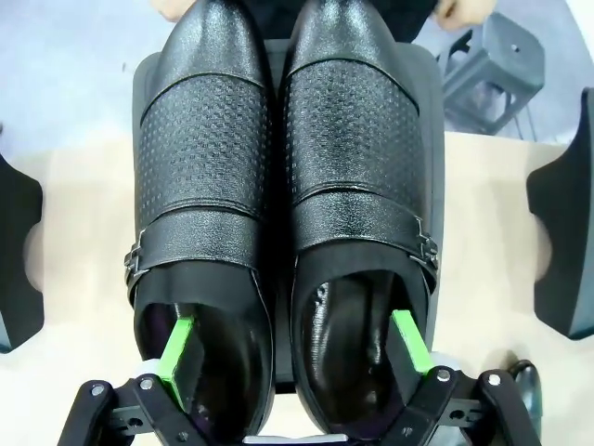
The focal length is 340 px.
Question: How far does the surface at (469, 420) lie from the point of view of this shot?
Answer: Approx. 85 mm.

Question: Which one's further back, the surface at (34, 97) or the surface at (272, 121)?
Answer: The surface at (34, 97).

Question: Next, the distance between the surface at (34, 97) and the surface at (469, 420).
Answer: Approx. 1685 mm.

